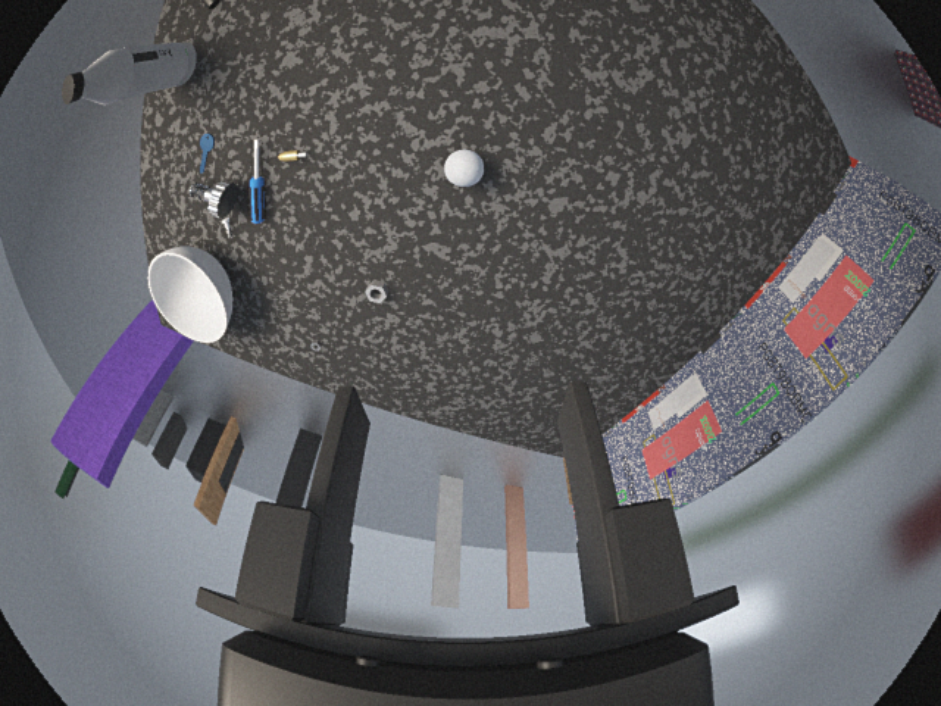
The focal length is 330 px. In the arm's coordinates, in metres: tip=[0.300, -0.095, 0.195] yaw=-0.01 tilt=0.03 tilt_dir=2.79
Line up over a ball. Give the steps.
Ball: pixel (463, 168)
Spot straight below the gripper: (473, 181)
Offset right in the picture ≈ -0.009 m
Offset up in the picture ≈ 0.014 m
Picture right, in the arm's axes = (cos(yaw), sin(yaw)) = (cos(-0.01), sin(-0.01)) = (1.000, -0.010)
Picture up, in the arm's axes = (-sin(yaw), cos(yaw)) = (0.010, 1.000)
Move = offset right * picture right + offset up * picture up = -0.009 * (1.000, -0.010) + 0.014 * (0.010, 1.000) = (-0.009, 0.014) m
Target = tip + move = (0.300, -0.095) + (-0.009, 0.014) = (0.291, -0.081) m
Distance to move = sqrt((-0.009)^2 + 0.014^2) = 0.017 m
Lined up before moving (within 0.02 m)? 0.017 < 0.02, so yes
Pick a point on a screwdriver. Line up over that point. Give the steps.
Screwdriver: pixel (258, 190)
Spot straight below the gripper: (473, 181)
Offset right in the picture ≈ -0.255 m
Offset up in the picture ≈ 0.016 m (measured parallel to the ground, though from here the point appears below the landing spot)
Picture right, in the arm's axes = (cos(yaw), sin(yaw)) = (cos(-0.01), sin(-0.01)) = (1.000, -0.010)
Picture up, in the arm's axes = (-sin(yaw), cos(yaw)) = (0.010, 1.000)
Move = offset right * picture right + offset up * picture up = -0.255 * (1.000, -0.010) + 0.016 * (0.010, 1.000) = (-0.255, 0.019) m
Target = tip + move = (0.300, -0.095) + (-0.255, 0.019) = (0.045, -0.076) m
Distance to move = sqrt((-0.255)^2 + 0.019^2) = 0.256 m
Lined up before moving (within 0.02 m)? 0.256 >= 0.02, so no
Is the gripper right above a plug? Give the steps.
Plug: pixel (291, 156)
Spot straight below the gripper: (473, 181)
Offset right in the picture ≈ -0.200 m
Offset up in the picture ≈ 0.046 m
Picture right, in the arm's axes = (cos(yaw), sin(yaw)) = (cos(-0.01), sin(-0.01)) = (1.000, -0.010)
Picture up, in the arm's axes = (-sin(yaw), cos(yaw)) = (0.010, 1.000)
Move = offset right * picture right + offset up * picture up = -0.200 * (1.000, -0.010) + 0.046 * (0.010, 1.000) = (-0.200, 0.048) m
Target = tip + move = (0.300, -0.095) + (-0.200, 0.048) = (0.100, -0.047) m
Distance to move = sqrt((-0.200)^2 + 0.048^2) = 0.206 m
Lined up (within 0.02 m)? 0.206 >= 0.02, so no
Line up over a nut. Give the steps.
Nut: pixel (374, 294)
Spot straight below the gripper: (473, 181)
Offset right in the picture ≈ -0.135 m
Offset up in the picture ≈ -0.154 m
Picture right, in the arm's axes = (cos(yaw), sin(yaw)) = (cos(-0.01), sin(-0.01)) = (1.000, -0.010)
Picture up, in the arm's axes = (-sin(yaw), cos(yaw)) = (0.010, 1.000)
Move = offset right * picture right + offset up * picture up = -0.135 * (1.000, -0.010) + (-0.154) * (0.010, 1.000) = (-0.137, -0.153) m
Target = tip + move = (0.300, -0.095) + (-0.137, -0.153) = (0.163, -0.248) m
Distance to move = sqrt((-0.137)^2 + (-0.153)^2) = 0.205 m
Lined up before moving (within 0.02 m)? 0.205 >= 0.02, so no
